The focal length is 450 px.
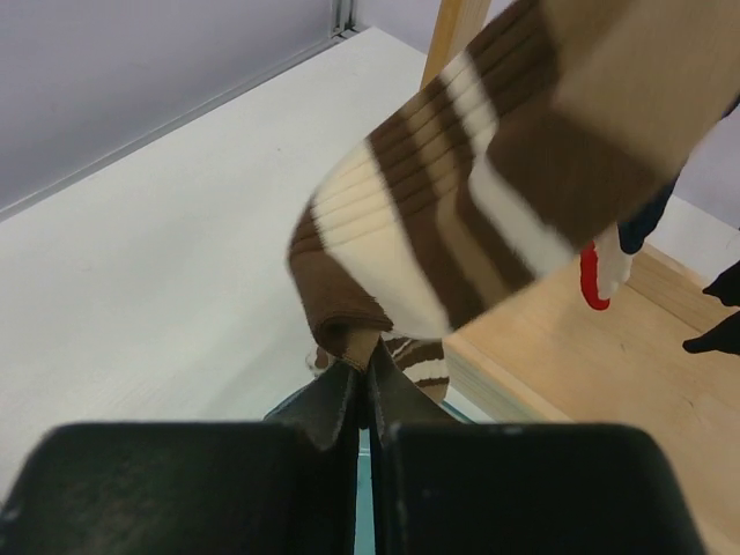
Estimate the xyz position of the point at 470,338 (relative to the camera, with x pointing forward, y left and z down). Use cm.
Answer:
(42.1, -9.5, 5.5)

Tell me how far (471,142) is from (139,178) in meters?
0.466

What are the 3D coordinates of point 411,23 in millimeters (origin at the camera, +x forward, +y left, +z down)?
(686, -66, -390)

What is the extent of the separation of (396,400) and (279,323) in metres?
0.333

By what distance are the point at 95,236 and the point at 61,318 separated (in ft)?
0.297

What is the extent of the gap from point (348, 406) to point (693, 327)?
0.501 m

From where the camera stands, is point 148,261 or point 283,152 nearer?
point 148,261

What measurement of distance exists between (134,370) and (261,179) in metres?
0.241

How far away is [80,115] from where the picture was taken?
0.505m

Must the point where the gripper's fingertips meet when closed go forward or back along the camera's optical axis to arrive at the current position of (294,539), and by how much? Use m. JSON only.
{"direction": "back", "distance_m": 0.111}

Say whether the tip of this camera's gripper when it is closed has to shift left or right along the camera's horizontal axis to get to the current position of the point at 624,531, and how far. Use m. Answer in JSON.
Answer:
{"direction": "right", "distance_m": 0.019}

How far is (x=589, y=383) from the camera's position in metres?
0.410

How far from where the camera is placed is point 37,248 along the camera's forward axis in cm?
42.1

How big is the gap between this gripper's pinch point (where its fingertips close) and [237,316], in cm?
28.4

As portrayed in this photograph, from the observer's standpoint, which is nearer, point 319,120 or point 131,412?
point 131,412

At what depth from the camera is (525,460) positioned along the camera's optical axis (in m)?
0.032

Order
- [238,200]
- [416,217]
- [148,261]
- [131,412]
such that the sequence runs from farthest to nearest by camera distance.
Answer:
[238,200], [148,261], [131,412], [416,217]

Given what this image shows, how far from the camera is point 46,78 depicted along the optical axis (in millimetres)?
457

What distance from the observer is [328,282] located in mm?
132

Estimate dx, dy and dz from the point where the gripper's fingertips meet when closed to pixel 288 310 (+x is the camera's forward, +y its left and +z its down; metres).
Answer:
(0.270, 0.071, 0.009)

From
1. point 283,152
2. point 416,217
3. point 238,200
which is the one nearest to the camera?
point 416,217

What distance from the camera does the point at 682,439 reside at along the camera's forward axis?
39.0cm

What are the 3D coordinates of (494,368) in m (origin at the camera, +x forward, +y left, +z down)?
(0.354, -0.099, 0.070)

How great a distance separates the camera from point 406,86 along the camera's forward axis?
63.8cm

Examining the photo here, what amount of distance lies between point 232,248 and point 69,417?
197 mm

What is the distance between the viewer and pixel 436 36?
12.08 inches

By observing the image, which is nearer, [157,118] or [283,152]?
[283,152]
